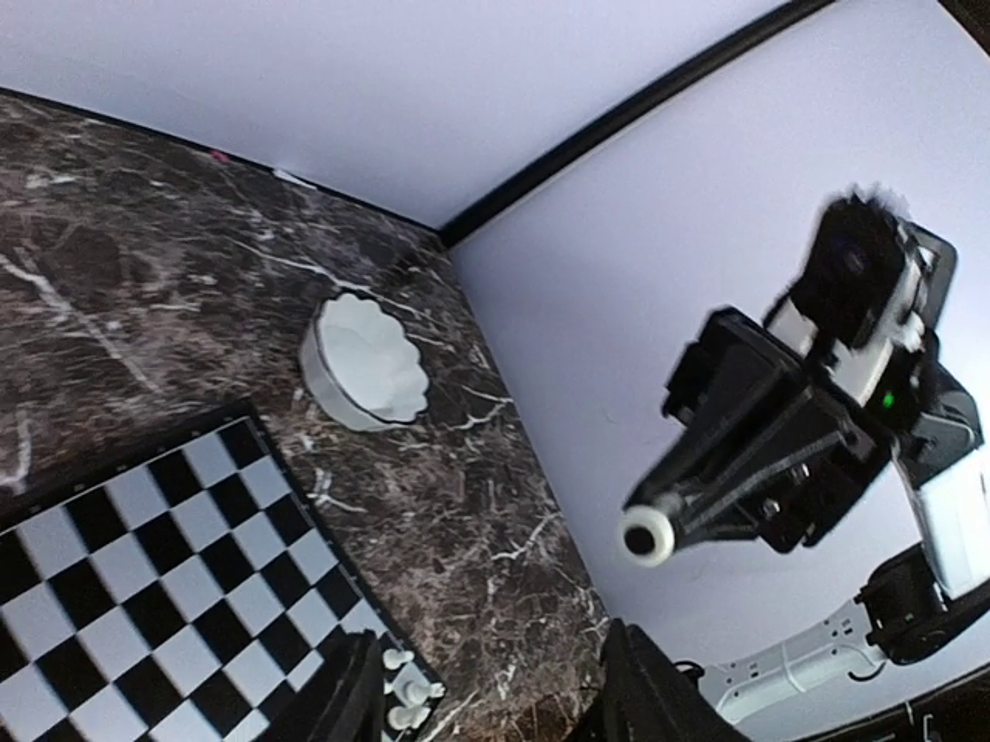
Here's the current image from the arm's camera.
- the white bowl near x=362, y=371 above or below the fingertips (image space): above
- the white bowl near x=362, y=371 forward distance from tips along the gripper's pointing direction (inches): 16
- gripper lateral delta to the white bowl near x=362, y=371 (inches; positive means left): +5
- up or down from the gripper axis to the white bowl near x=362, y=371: down
